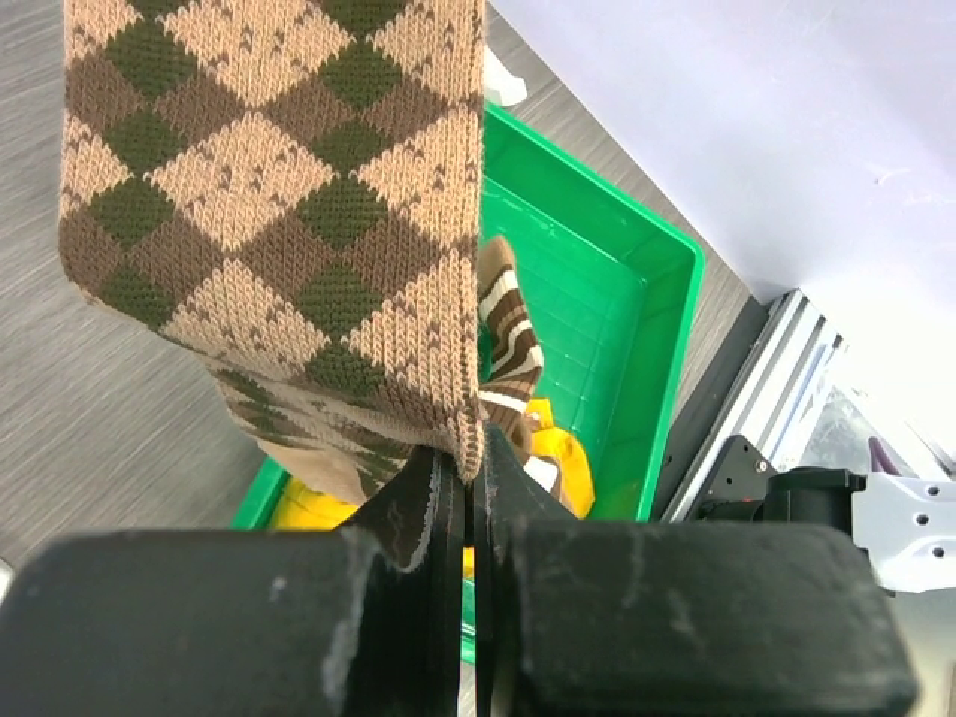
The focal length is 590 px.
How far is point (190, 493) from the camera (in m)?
0.348
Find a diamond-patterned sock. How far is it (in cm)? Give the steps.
Position in the image: (271, 200)
Edges: (60, 248), (474, 250)
Size in pixels = sqrt((474 - 60)^2 + (250 - 248)^2) = 414 px
Actual size ≈ 7.8 cm
Depth = focal length * actual size / size in pixels = 590 * 7.8 / 414 = 11.1 cm
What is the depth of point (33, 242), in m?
0.351
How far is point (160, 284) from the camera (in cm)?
10.6
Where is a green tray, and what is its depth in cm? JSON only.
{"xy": [608, 275], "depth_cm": 53.4}
